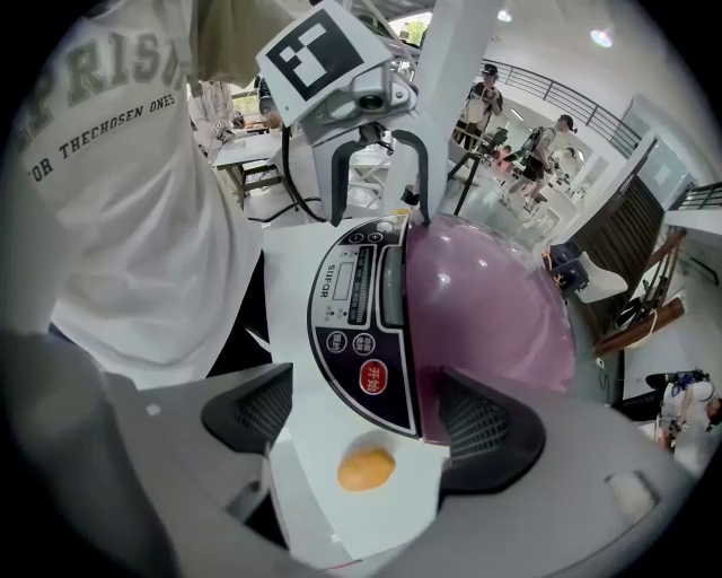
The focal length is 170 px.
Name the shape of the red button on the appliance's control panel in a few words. Round, like a circle
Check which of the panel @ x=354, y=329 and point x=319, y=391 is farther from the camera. point x=319, y=391
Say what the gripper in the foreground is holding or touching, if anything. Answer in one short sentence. Its two dark textured fingertips are on either side of the purple rice cooker, seemingly gripping or about to grip it.
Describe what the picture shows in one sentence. A fisheye view from a gripper shows a purple and white rice cooker on a white table, with another gripper bearing a black-and-white marker above it, a person in a white printed shirt on the left, and other people in a bright room behind.
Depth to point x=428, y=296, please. ~12.5 cm
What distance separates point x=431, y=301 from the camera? ~11.6 cm
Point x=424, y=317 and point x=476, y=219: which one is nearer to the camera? point x=424, y=317
